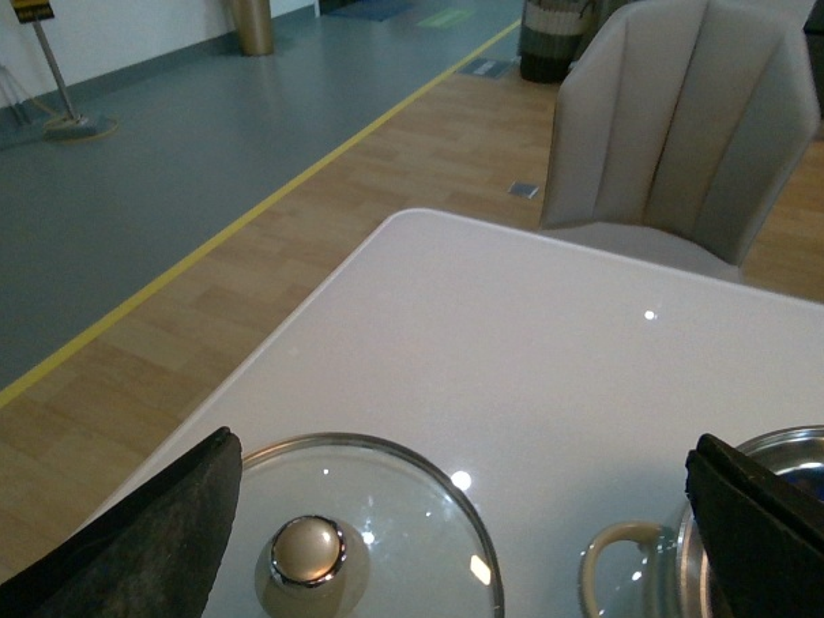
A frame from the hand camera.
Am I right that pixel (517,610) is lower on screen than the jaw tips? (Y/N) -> Y
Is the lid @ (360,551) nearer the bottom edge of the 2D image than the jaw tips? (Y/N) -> Y
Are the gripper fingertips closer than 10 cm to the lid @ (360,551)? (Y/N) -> N
